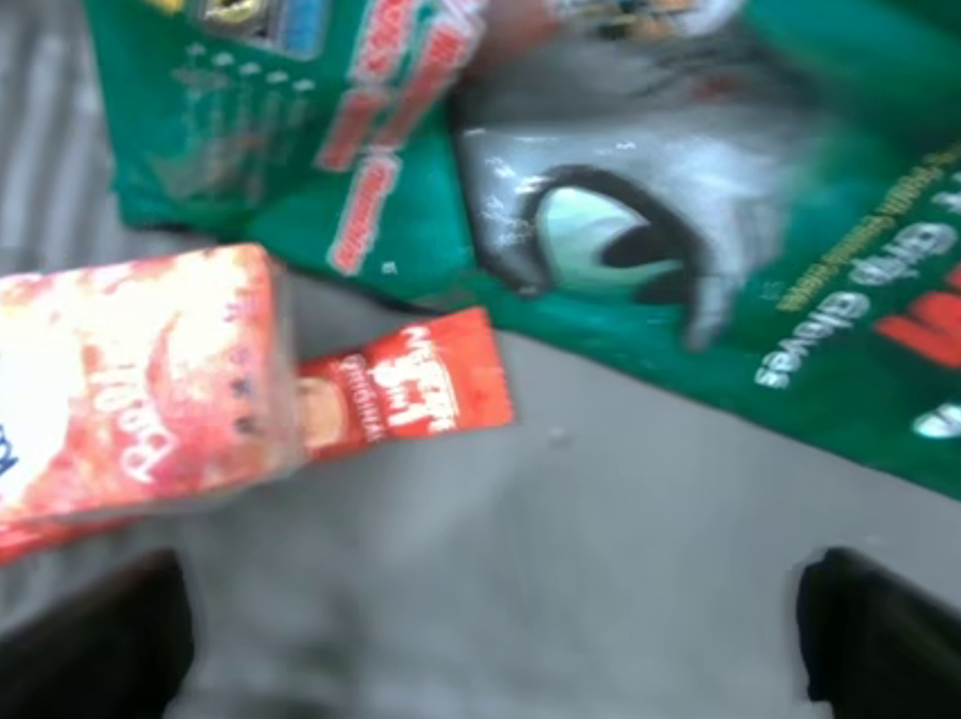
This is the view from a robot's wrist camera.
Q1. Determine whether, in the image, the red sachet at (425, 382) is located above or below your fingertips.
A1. In the image, the red sachet at (425, 382) is above the fingertips.

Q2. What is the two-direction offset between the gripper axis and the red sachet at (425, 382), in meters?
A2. You'd move 0.020m left and 0.025m down.

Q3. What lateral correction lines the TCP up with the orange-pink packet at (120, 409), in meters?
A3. Roughly 0.084m left.

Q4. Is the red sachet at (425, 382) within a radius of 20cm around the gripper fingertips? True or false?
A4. True

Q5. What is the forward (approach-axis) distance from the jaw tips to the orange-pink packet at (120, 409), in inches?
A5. Around 2.6in forward.

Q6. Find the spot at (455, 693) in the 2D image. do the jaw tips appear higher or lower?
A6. In the 2D image, the jaw tips appear higher than the spot at (455, 693).

